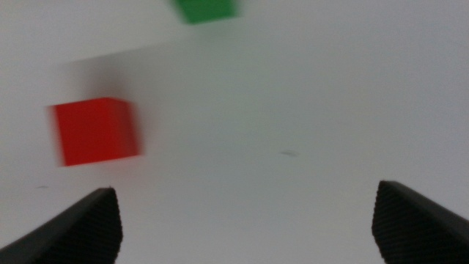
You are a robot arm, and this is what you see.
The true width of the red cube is 0.049 metres.
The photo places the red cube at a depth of 0.258 metres.
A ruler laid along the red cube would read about 0.070 metres.
